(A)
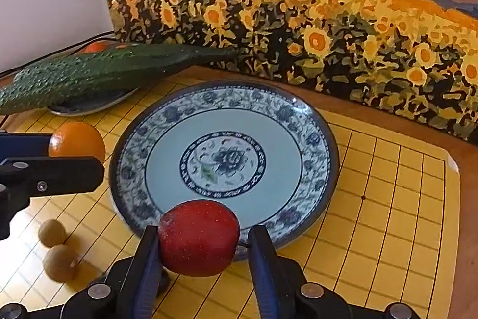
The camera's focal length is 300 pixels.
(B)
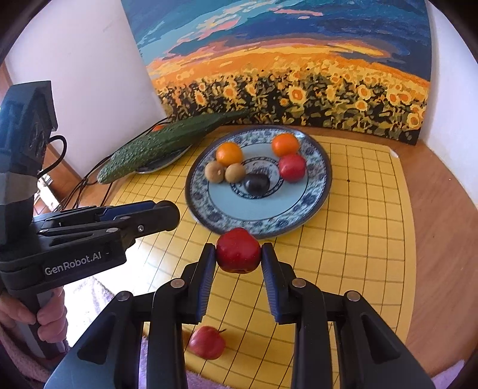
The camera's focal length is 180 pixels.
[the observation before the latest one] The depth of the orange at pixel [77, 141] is 15.4 cm.
